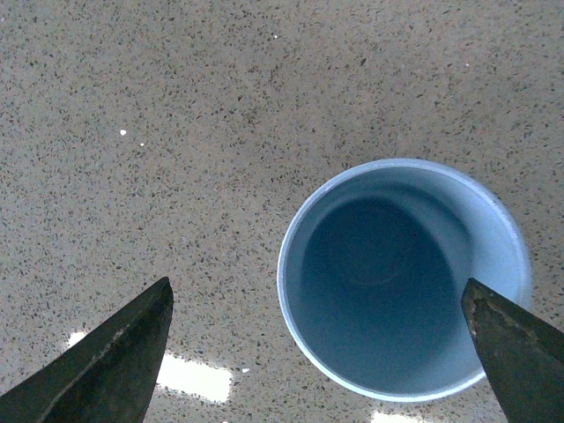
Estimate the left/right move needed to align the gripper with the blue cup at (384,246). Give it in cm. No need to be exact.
5 right
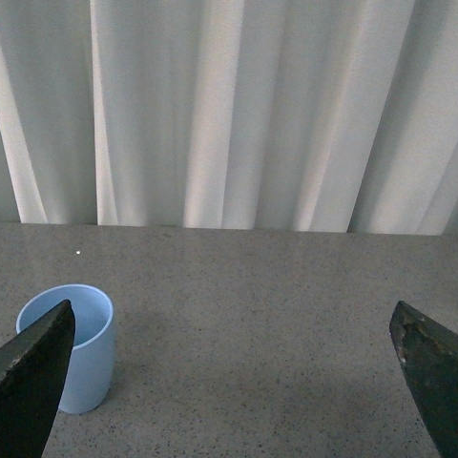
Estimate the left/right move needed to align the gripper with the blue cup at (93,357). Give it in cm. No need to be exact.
9 left
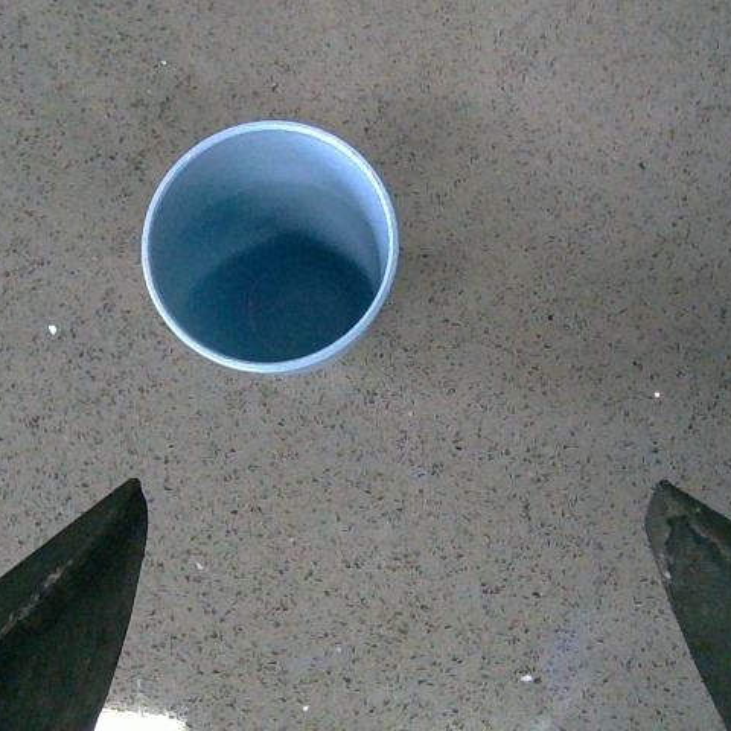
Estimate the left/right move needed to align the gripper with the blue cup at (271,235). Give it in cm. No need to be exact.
4 left
